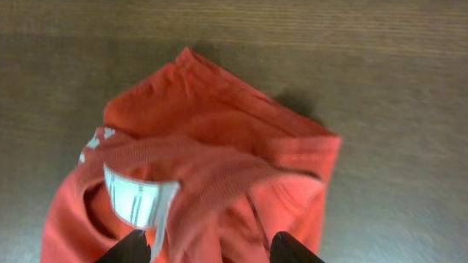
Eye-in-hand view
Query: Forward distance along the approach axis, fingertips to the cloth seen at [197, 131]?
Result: 12.9 cm or so.
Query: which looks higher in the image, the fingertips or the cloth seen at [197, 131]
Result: In the image, the cloth seen at [197, 131] appears higher than the fingertips.
